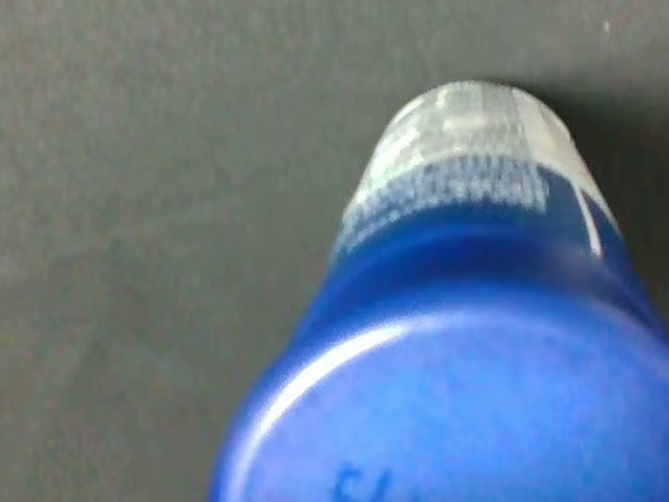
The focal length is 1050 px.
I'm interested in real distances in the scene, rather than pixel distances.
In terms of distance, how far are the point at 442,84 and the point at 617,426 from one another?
0.567 feet

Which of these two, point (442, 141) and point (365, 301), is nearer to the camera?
point (365, 301)

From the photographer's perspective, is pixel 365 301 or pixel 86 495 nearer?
pixel 365 301

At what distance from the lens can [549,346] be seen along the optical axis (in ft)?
0.30

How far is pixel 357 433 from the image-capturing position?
0.09 m

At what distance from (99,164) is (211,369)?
0.06 metres

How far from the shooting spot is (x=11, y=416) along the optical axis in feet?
0.95

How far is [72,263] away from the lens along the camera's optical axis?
27.8 cm

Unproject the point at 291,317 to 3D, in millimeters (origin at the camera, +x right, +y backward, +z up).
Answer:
(-11, -275, -17)

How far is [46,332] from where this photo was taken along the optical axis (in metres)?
0.28

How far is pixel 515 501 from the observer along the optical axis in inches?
3.70

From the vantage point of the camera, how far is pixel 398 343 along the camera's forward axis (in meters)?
0.09

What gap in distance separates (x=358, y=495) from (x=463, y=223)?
0.04m

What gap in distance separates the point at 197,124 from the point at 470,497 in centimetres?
18.5

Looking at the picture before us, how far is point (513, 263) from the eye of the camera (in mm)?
102

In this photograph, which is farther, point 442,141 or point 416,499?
point 442,141

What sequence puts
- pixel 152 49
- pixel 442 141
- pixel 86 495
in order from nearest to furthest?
1. pixel 442 141
2. pixel 152 49
3. pixel 86 495

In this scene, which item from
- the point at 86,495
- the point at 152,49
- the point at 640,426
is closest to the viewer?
the point at 640,426

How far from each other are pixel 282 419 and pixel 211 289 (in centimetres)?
18.2

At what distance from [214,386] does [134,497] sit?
0.129ft

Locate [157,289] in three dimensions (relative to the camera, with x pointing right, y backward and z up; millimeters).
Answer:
(-46, -277, -10)

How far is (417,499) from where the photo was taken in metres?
0.10

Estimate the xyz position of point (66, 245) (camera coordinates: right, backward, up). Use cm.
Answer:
(-6.9, -27.7, 0.1)
